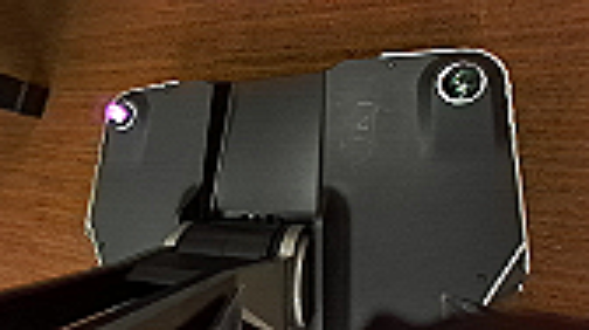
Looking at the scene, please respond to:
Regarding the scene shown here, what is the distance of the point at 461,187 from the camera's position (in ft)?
1.256

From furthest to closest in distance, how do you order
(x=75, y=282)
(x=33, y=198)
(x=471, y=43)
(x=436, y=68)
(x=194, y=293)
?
(x=33, y=198), (x=471, y=43), (x=436, y=68), (x=75, y=282), (x=194, y=293)

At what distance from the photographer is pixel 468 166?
15.12 inches

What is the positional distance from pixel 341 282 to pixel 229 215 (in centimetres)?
20.1

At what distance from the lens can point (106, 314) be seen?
0.159 m

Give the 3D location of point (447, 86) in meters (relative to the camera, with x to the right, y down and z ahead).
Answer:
(0.193, -0.099, 0.399)

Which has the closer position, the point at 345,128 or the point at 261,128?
the point at 345,128

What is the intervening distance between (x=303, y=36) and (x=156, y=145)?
44.6 cm

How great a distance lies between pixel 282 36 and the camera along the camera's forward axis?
78.9 cm

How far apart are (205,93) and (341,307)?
386 millimetres

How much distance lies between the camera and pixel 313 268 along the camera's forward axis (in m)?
0.377

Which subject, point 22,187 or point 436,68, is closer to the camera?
point 436,68

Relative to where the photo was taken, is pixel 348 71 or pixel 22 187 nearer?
pixel 348 71

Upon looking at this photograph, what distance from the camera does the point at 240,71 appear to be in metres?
0.816

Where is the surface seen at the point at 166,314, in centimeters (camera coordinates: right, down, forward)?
(-7.0, 8.2, 17.4)

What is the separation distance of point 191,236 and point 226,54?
0.595 m

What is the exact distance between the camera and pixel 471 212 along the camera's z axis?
1.230 feet

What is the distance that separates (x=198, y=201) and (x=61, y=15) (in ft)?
3.399

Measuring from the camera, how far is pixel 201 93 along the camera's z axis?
0.532 m

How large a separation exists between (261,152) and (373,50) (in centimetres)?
38.7

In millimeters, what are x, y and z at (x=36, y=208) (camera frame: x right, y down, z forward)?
(-823, 141, 1017)

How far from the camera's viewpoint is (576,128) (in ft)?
1.813

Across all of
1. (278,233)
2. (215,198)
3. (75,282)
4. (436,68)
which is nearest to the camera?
(75,282)
